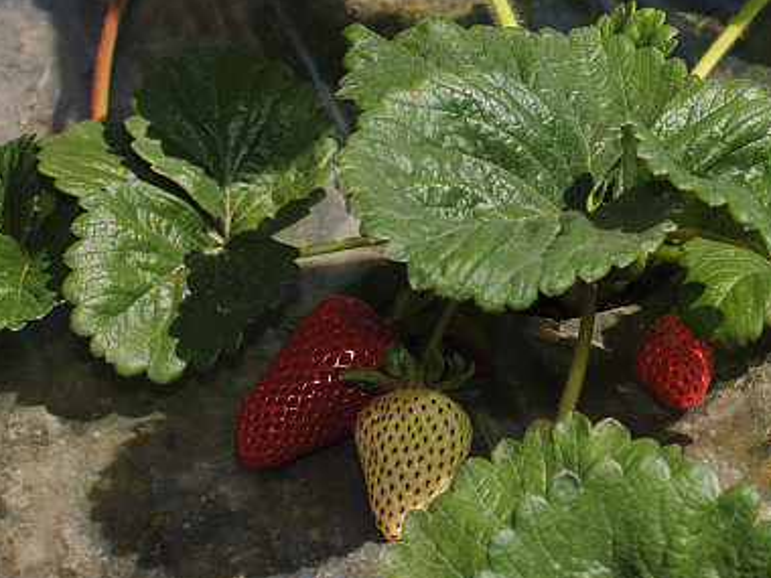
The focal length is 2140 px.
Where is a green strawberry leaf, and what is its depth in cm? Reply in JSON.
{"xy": [506, 159], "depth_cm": 45.8}
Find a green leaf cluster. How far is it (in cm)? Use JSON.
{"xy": [625, 181], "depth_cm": 46.2}
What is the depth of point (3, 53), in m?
0.58
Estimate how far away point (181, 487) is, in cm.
47.4
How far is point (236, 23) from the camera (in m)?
0.58
